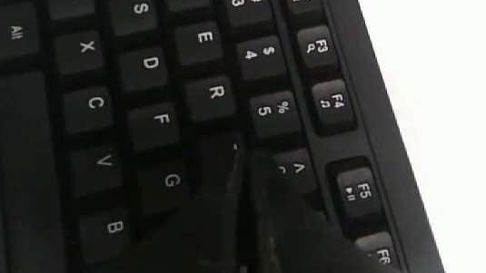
How far left or right of the fingertips is the keyboard at (135, 21), in cm? Round it.
Left 3 cm
The keyboard at (135, 21) — how far ahead of the fingertips along the approach axis, in cm? Round it.
Roughly 4 cm
